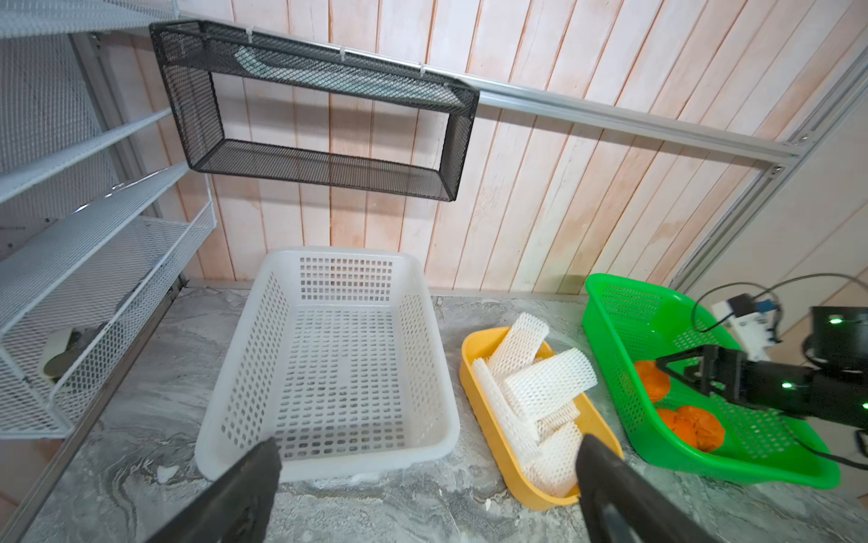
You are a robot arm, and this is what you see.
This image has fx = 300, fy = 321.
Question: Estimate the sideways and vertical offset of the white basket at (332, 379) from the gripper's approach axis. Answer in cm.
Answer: Left by 14.3 cm, down by 25.3 cm

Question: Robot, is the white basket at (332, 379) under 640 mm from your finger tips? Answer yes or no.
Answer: Yes

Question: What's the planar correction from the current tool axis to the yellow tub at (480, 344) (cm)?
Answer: Right by 9.2 cm, down by 23.9 cm

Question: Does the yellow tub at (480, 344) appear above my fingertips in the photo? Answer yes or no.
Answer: Yes

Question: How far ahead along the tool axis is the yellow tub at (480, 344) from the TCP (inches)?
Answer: 13.8 in

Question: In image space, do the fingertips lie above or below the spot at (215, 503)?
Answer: Above

